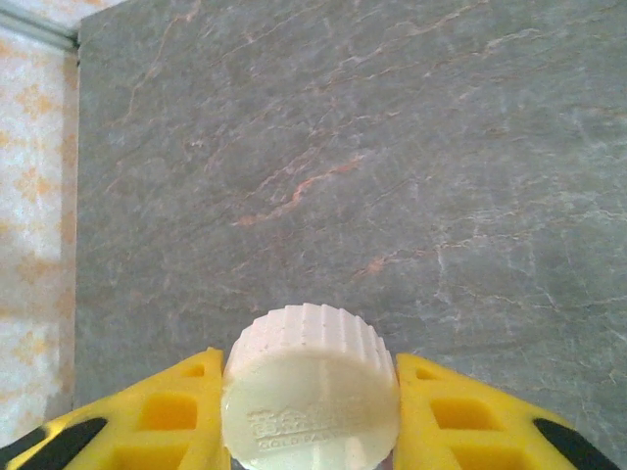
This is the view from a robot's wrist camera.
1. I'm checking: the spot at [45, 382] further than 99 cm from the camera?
no
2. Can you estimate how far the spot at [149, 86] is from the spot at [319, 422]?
about 56.7 cm
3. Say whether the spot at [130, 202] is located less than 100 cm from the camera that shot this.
yes
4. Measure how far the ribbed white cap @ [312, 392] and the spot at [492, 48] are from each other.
about 32.3 cm
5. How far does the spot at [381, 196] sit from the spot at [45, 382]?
about 71.9 cm
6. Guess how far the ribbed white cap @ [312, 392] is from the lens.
about 7.8 cm
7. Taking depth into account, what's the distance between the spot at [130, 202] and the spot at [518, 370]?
about 52.9 cm
